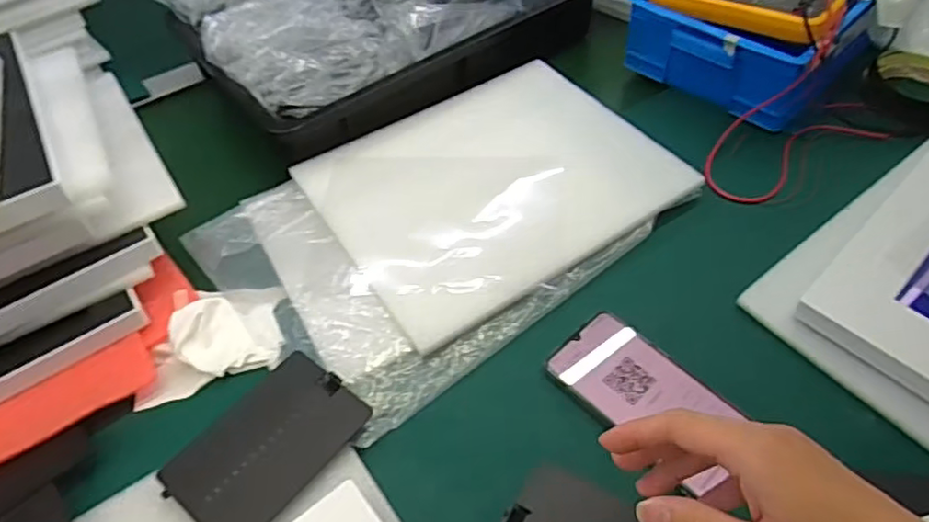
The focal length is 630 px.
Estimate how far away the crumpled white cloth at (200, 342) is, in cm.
48.9
